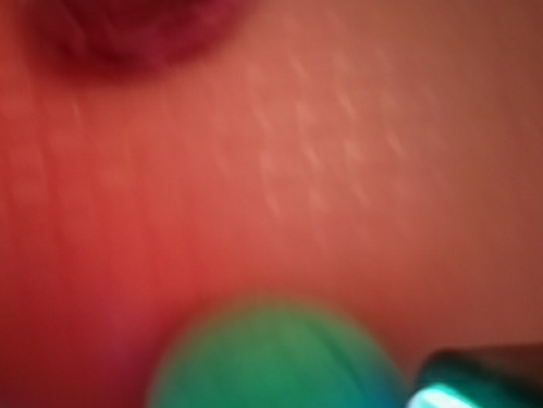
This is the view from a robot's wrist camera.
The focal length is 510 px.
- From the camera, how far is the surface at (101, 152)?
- 3.8 inches from the camera.
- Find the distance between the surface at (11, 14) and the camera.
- 3.7 inches, roughly.
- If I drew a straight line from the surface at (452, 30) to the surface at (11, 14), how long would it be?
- About 3.4 inches apart.
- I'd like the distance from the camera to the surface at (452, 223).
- Looks like 4.1 inches.
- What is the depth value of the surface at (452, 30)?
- 4.2 inches or so.
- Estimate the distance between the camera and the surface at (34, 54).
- Roughly 3.7 inches from the viewpoint.
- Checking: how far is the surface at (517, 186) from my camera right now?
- I'd estimate 4.2 inches.
